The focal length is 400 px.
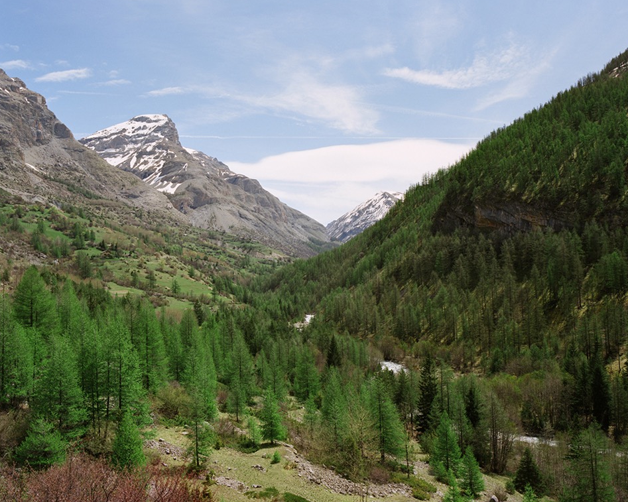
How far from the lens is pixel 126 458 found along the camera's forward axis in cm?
2970

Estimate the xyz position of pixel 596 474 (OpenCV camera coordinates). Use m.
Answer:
(30.74, 24.35, 43.04)

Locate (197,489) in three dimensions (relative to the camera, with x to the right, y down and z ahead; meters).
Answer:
(-7.13, 14.70, 24.46)

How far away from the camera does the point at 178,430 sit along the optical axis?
4762cm

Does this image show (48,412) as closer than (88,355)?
Yes

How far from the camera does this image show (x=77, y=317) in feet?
215

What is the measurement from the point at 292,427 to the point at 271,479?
903 inches

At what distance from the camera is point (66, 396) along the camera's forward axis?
35.7 metres

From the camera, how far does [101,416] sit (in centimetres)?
4010

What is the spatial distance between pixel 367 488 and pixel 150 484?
2744 cm

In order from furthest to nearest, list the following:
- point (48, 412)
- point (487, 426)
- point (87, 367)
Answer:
point (487, 426) > point (87, 367) > point (48, 412)

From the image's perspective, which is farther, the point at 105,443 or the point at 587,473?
the point at 587,473

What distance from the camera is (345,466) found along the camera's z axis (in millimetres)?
45137

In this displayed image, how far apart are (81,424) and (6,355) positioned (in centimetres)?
1075

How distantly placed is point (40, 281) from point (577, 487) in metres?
75.6

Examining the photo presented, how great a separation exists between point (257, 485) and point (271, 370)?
137ft

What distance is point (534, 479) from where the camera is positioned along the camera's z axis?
178 feet

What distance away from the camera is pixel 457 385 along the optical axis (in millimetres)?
78878

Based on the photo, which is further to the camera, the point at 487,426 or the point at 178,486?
the point at 487,426

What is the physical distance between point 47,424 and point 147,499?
19.7m

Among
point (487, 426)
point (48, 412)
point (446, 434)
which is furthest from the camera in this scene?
point (487, 426)

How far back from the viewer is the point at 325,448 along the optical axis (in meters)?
49.5

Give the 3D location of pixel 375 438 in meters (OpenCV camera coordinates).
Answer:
(7.66, 23.26, 49.31)
